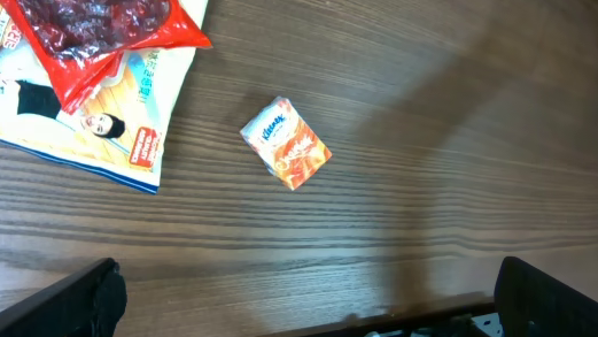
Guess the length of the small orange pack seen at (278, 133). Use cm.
In the real world, the longest dimension of the small orange pack seen at (278, 133) is about 7.4 centimetres.

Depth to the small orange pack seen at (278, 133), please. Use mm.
Along the camera's viewing axis, the small orange pack seen at (278, 133) is 327 millimetres out.

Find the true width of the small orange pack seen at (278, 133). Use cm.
Side to side, the width of the small orange pack seen at (278, 133) is about 4.9 centimetres.

